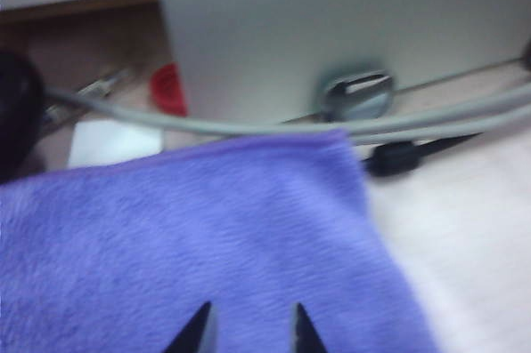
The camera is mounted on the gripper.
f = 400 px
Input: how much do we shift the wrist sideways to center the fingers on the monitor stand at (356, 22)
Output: 3.6 centimeters right, roughly.
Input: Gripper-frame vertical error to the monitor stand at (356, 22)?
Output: Move the gripper 4.1 centimeters up.
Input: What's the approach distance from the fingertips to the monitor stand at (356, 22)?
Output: Something like 11.8 centimeters.
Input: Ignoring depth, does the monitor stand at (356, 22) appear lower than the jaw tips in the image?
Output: No.
